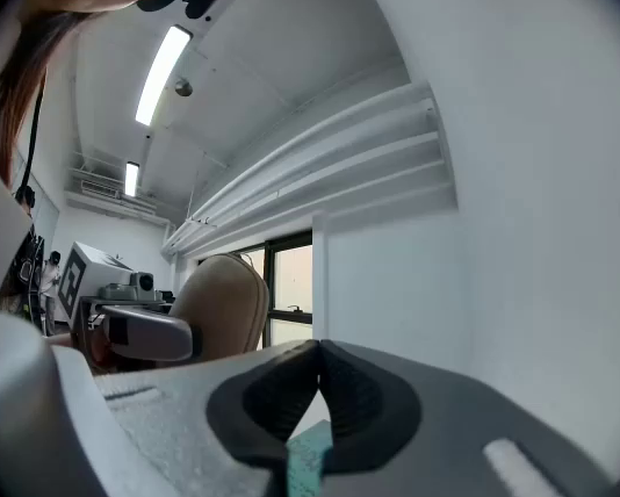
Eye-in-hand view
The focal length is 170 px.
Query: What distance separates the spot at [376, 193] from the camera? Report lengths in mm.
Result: Measured from the camera, the spot at [376, 193] is 1221 millimetres away.
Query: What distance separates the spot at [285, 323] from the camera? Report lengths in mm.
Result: Measured from the camera, the spot at [285, 323] is 1990 millimetres away.
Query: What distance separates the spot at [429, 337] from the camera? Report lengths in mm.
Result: Measured from the camera, the spot at [429, 337] is 818 millimetres away.
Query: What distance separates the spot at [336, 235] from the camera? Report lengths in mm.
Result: Measured from the camera, the spot at [336, 235] is 1375 millimetres away.
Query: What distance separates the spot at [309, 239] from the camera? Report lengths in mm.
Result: Measured from the camera, the spot at [309, 239] is 1912 millimetres away.
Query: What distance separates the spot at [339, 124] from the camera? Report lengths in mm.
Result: Measured from the camera, the spot at [339, 124] is 860 millimetres away.
